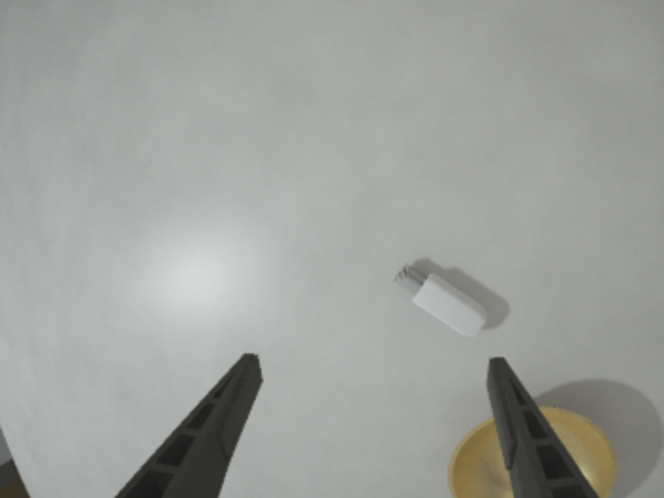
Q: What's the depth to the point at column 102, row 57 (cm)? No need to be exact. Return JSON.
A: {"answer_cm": 33}
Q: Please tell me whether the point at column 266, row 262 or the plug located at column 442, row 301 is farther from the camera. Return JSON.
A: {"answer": "point at column 266, row 262"}
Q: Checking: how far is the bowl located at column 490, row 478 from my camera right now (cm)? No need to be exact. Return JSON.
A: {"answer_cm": 26}
